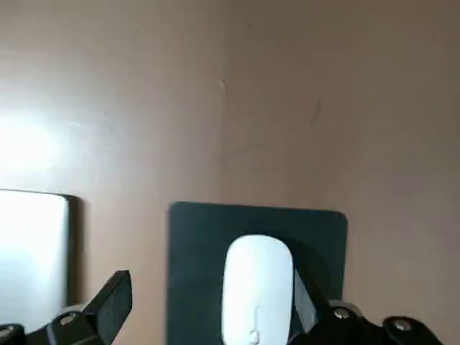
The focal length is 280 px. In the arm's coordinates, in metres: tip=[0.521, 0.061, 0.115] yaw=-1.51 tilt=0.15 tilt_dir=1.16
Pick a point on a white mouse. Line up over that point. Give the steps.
White mouse: pixel (257, 291)
Going straight down, the gripper lands at: (237, 227)
Error right in the image: about 0.019 m
Error up in the image: about -0.048 m
Image right, in the arm's axes = (cos(yaw), sin(yaw)) = (cos(-1.51), sin(-1.51)) = (0.061, -0.998)
Image up, in the arm's axes = (-sin(yaw), cos(yaw)) = (0.998, 0.061)
Move = error right * image right + error up * image up = 0.019 * (0.061, -0.998) + (-0.048) * (0.998, 0.061) = (-0.047, -0.022) m
Goal = tip + move = (0.521, 0.061) + (-0.047, -0.022) = (0.474, 0.039) m
Length of the move = sqrt((-0.047)^2 + (-0.022)^2) = 0.052 m
Lined up to begin with (within 0.02 m)? 0.052 >= 0.02, so no
